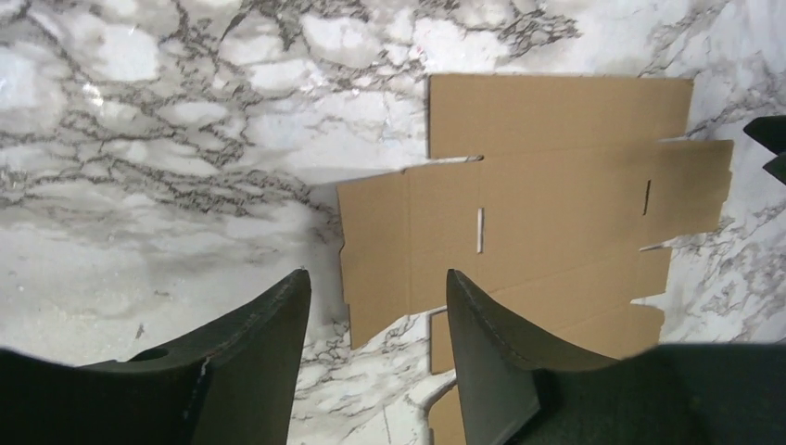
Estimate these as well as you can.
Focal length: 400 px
Question: What is the projected distance from the fingertips to the cardboard located at (538, 217) along the approach direction?
a) 20cm b) 10cm
Answer: b)

Question: Does reaching the cardboard located at (538, 217) mean moving the hand left or right?
a) left b) right
Answer: b)

